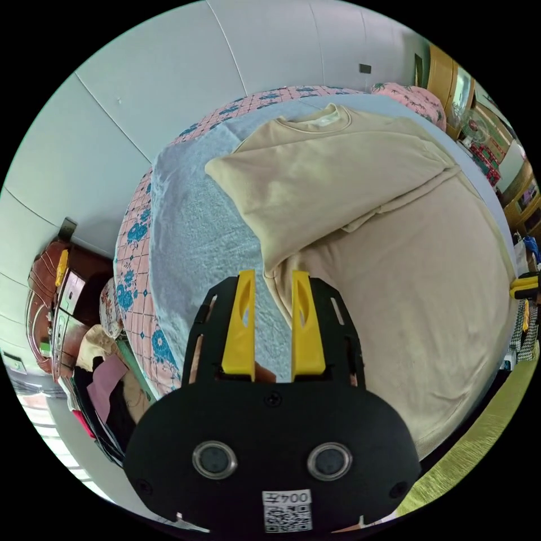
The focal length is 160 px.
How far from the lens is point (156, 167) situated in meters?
0.37

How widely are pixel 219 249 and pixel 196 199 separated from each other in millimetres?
162

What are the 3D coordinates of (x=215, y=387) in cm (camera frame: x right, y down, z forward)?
(-2.1, 4.2, 4.8)

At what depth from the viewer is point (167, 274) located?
0.883 feet

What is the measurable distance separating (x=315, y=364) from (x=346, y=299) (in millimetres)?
173

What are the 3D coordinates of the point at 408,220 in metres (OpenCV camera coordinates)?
(0.249, -0.099, 0.218)

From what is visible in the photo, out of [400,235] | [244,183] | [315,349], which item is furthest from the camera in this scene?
[244,183]

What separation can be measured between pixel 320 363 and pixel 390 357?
0.681 feet

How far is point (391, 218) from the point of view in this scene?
225mm

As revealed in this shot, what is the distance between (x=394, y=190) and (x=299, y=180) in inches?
7.47

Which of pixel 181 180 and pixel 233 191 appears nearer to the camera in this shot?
pixel 233 191

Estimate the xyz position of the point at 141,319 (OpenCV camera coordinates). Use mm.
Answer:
(-300, 104, 280)

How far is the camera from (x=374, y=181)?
23.6 centimetres

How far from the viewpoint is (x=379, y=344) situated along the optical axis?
0.18 meters

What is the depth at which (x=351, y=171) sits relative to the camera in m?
0.25

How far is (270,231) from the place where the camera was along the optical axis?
23.2 centimetres

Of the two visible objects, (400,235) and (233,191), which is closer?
(400,235)

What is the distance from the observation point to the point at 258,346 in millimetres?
223

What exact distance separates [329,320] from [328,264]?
16.0 cm

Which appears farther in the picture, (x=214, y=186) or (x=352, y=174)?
(x=214, y=186)

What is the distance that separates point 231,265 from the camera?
0.26 meters

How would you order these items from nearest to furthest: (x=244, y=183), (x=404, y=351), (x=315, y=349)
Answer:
(x=315, y=349) → (x=404, y=351) → (x=244, y=183)

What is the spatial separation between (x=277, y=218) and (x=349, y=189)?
0.14 m
